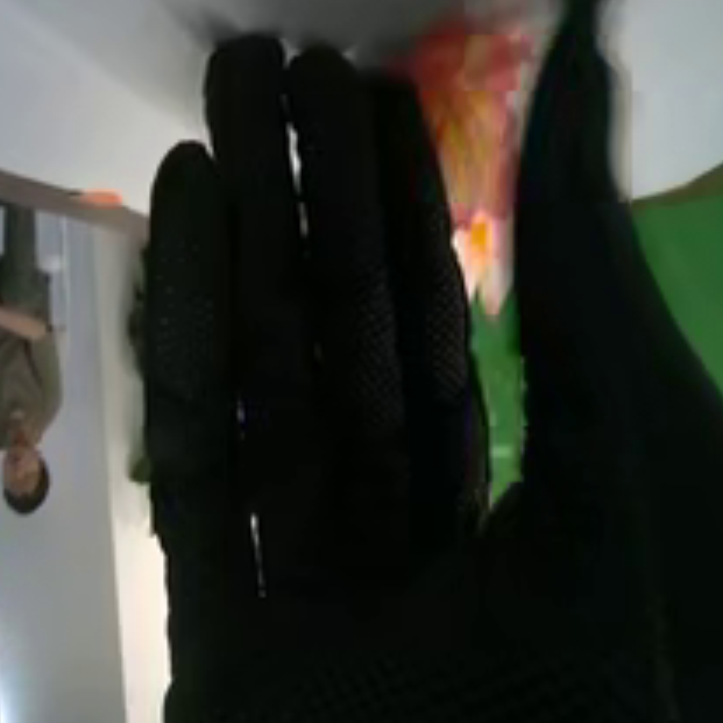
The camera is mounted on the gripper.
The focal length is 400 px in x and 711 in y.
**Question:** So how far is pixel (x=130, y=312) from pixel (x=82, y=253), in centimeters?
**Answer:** 33.6 cm

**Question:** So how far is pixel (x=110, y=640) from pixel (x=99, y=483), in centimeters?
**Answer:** 57.3 cm

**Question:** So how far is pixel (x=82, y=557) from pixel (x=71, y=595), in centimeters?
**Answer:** 16.5 cm

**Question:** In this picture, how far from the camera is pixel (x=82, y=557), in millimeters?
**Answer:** 2464 mm

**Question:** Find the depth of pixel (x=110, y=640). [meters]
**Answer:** 2.470 m

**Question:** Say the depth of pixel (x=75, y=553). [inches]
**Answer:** 97.1 in

